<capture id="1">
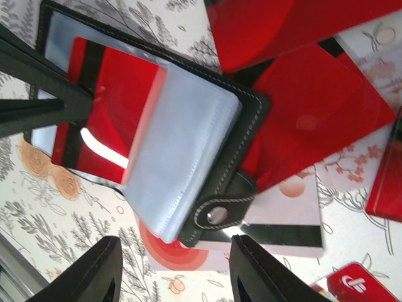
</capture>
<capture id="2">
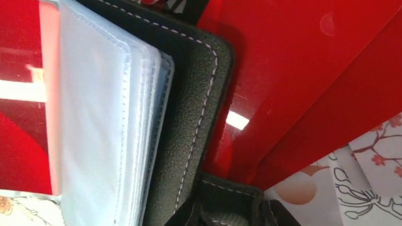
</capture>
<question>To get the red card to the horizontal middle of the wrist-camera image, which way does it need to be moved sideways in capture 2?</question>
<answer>Left.</answer>
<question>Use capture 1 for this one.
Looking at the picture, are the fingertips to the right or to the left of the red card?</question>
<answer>Right.</answer>
